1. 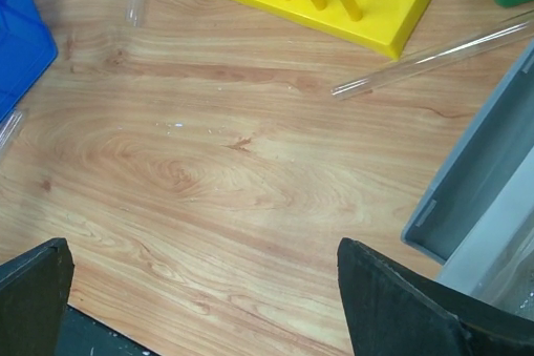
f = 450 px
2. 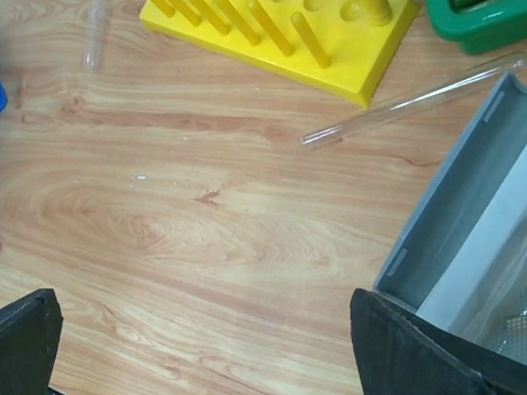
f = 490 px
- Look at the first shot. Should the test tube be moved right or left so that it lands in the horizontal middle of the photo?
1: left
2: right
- 1
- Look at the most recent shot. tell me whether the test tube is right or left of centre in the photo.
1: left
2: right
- 2
